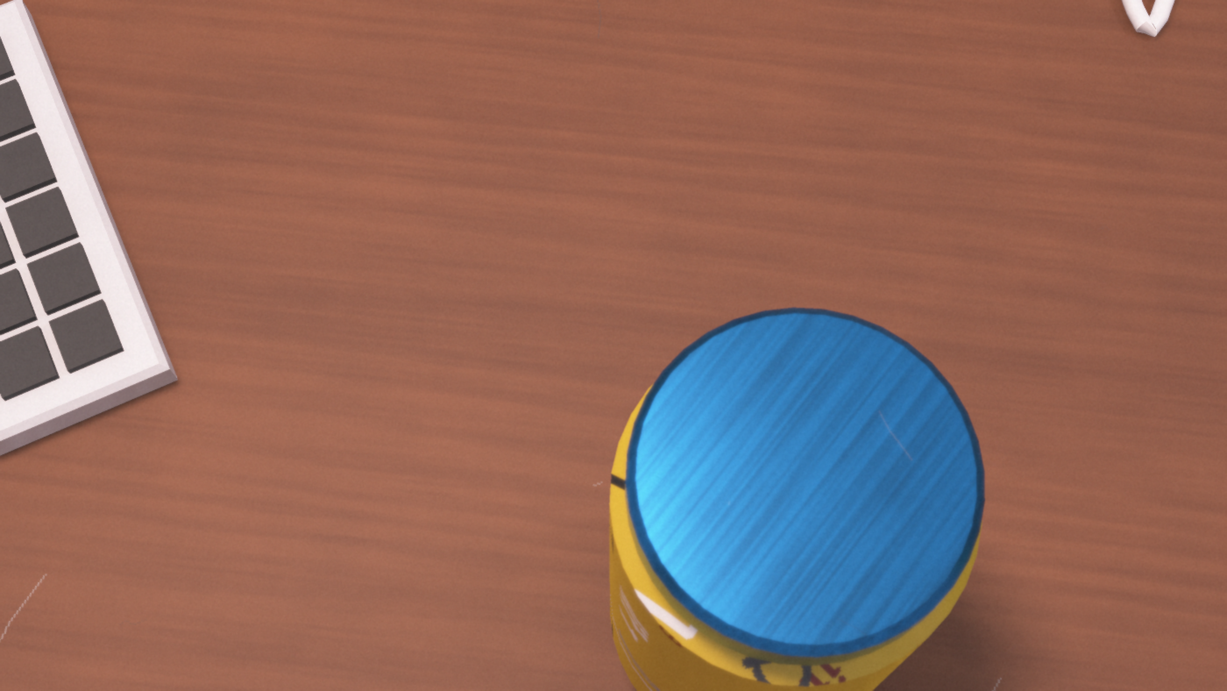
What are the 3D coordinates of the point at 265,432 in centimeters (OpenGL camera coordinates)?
(-9.9, -2.5, -49.8)

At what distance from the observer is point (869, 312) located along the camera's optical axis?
1.675ft

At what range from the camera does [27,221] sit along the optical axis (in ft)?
1.643

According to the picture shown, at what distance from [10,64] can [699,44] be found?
0.206 m

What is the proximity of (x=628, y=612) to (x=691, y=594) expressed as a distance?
0.057 metres

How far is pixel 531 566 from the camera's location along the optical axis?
19.14 inches

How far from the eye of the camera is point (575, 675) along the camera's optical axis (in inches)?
18.76

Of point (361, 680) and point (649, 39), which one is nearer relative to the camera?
point (361, 680)

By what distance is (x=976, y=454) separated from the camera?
342 millimetres

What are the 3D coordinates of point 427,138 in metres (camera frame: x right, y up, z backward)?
(-0.056, 0.062, -0.528)

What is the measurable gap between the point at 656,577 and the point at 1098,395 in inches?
8.40

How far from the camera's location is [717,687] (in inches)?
14.61

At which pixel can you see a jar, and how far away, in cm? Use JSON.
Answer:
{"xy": [790, 509], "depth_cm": 33.7}

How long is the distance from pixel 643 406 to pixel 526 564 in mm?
152

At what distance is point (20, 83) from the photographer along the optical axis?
0.518 m

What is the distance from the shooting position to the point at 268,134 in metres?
0.528

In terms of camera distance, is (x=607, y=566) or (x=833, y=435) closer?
(x=833, y=435)

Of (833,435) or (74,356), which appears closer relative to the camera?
(833,435)
